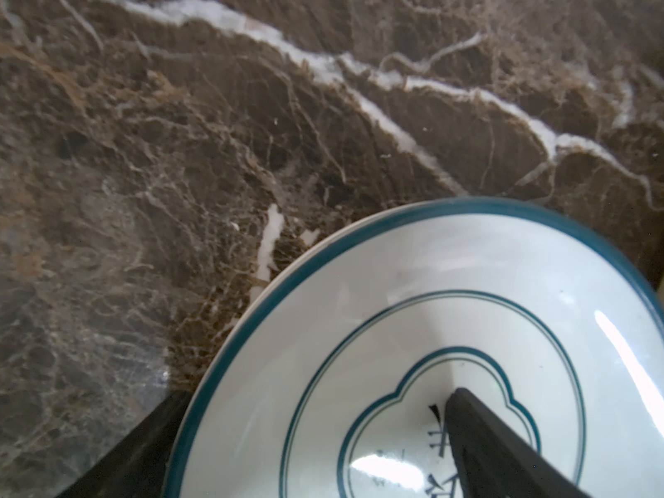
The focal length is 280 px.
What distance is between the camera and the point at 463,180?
0.382ft

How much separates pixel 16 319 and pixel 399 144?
143 millimetres

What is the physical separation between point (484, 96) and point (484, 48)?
0.058ft

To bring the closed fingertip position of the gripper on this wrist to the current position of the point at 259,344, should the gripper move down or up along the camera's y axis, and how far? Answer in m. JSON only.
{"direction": "up", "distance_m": 0.025}

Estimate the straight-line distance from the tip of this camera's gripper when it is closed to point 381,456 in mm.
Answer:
26

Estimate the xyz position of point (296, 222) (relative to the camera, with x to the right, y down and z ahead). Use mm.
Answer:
(-13, -9, 103)

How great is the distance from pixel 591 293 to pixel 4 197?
0.648 feet

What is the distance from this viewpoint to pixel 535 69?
0.120m

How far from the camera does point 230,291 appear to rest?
0.100 meters

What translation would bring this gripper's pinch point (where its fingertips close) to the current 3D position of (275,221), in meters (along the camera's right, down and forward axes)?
(-0.016, -0.060, 0.008)

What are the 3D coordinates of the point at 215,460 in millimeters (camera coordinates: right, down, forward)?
(-33, 56, 78)

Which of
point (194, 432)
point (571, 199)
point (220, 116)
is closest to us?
point (194, 432)

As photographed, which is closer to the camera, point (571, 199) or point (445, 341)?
point (445, 341)

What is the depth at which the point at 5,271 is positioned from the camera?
8.5 cm

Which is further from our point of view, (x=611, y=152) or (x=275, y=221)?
(x=611, y=152)

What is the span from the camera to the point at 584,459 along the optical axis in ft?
0.372

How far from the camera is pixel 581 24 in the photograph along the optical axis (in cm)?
12.3

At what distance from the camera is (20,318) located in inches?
3.41

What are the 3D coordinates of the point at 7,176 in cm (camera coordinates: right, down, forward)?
(-10.2, -2.1, 8.4)

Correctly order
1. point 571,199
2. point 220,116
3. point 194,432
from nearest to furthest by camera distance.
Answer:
point 194,432 < point 220,116 < point 571,199

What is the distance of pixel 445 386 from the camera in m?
0.096

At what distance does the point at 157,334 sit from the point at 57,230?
45mm

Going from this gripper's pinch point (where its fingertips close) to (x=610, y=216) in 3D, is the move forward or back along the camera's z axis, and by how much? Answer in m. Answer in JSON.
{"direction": "forward", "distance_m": 0.039}

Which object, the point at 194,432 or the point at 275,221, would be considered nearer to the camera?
the point at 194,432

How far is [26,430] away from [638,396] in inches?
8.71

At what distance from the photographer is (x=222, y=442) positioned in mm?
78

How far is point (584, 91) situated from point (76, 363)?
0.222 meters
